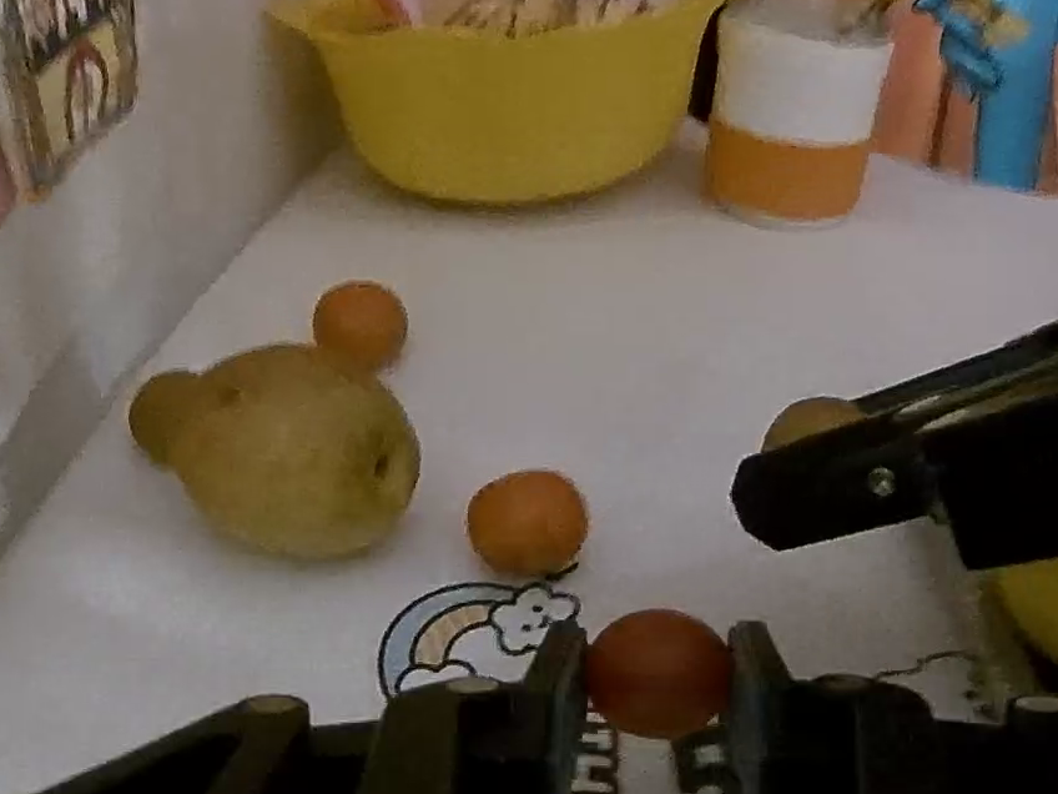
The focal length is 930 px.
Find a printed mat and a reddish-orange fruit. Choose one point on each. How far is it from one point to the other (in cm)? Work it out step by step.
Printed mat: at (474, 629), depth ≈ 21.3 cm
Reddish-orange fruit: at (658, 673), depth ≈ 13.6 cm
Difference across the image ≈ 4.5 cm
Depth difference = 21.3 − 13.6 = 7.7 cm
Distance = √(difference across the image² + depth difference²) = √(4.5² + 7.7²) = 8.9 cm
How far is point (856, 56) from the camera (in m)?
0.38
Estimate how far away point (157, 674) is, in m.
0.19
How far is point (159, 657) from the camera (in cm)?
19.1
